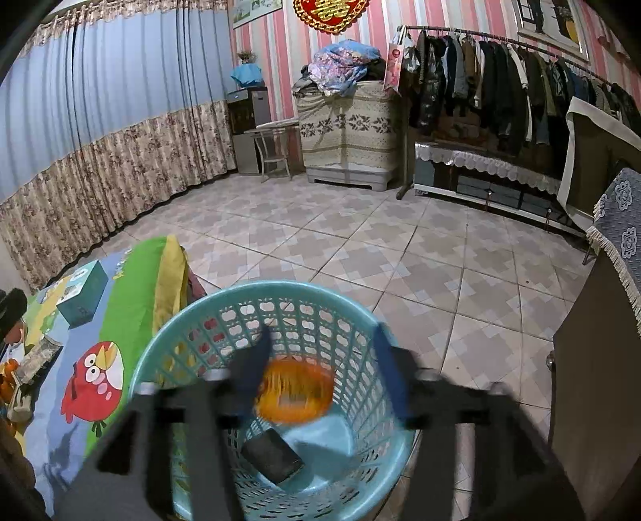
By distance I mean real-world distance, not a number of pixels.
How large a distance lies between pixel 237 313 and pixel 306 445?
231mm

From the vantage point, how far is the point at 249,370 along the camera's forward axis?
0.263 feet

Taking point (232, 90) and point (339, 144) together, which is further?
point (232, 90)

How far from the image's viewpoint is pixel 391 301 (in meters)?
0.904

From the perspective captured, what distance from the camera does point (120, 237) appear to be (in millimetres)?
1717

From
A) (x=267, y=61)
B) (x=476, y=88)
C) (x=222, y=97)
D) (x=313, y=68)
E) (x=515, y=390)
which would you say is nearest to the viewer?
(x=515, y=390)

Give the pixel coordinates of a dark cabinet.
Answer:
[593,381]

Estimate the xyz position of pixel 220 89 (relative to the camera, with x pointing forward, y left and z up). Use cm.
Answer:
(218.2, 118.5, 202.6)

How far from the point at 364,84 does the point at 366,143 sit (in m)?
0.458

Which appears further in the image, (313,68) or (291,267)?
(313,68)

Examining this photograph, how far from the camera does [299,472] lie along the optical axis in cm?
25.6

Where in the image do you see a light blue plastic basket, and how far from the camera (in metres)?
(225, 321), 0.263 metres

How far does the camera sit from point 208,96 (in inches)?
83.37

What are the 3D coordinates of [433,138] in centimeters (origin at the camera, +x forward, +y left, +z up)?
(159.3, -86.8, 96.2)

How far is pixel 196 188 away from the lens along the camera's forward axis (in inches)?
98.89

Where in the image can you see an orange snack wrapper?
(294, 390)

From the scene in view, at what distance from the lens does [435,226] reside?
1.341 m

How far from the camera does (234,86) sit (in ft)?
7.560

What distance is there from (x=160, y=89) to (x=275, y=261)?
2303 mm

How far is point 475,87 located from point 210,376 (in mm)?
1720
